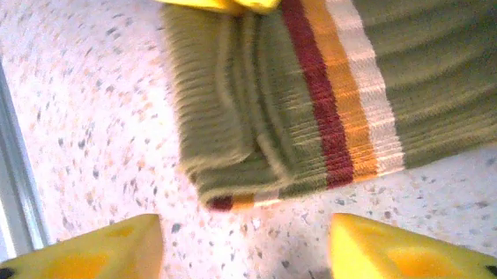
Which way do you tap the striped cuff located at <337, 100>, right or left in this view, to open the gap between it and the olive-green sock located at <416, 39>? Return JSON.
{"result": "left"}
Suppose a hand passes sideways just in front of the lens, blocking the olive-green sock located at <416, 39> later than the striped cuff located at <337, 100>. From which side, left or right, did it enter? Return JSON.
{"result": "left"}
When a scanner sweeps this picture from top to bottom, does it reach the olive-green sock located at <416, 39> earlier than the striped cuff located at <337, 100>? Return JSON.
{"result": "yes"}
